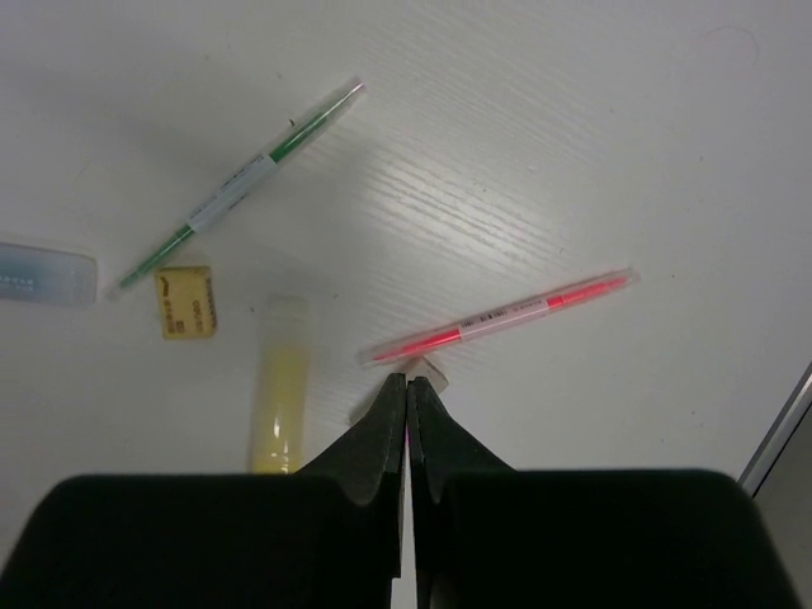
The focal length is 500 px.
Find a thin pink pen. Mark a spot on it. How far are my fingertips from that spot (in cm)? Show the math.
Where the fingertips would meet: at (405, 383), depth ≈ 14.9 cm
Thin pink pen: at (537, 307), depth ≈ 26.0 cm
Ahead = object depth - fingertip depth = 26.0 - 14.9 = 11.1 cm
Right of the fingertips ≈ 6.6 cm
Down from the fingertips ≈ -2.3 cm
Straight-line distance = √(ahead² + right² + down²) = √(11.1² + 6.6² + (-2.3)²) = 13.1 cm
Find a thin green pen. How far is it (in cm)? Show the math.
Location: (258, 170)
Edges: (110, 296), (360, 82)
Size in pixels = √((360 - 110)² + (296 - 82)²) = 329 px
Real size ≈ 15.3 cm
Depth = focal length · real size / size in pixels = 500 · 15.3 / 329 = 23.3 cm
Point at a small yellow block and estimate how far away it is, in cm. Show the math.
Location: (184, 286)
Edges: (181, 268), (190, 338)
Size in pixels = √((190 - 181)² + (338 - 268)²) = 71 px
Real size ≈ 3.2 cm
Depth = focal length · real size / size in pixels = 500 · 3.2 / 71 = 22.5 cm
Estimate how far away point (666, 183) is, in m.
0.257
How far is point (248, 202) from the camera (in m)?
0.231
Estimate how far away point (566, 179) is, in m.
0.250
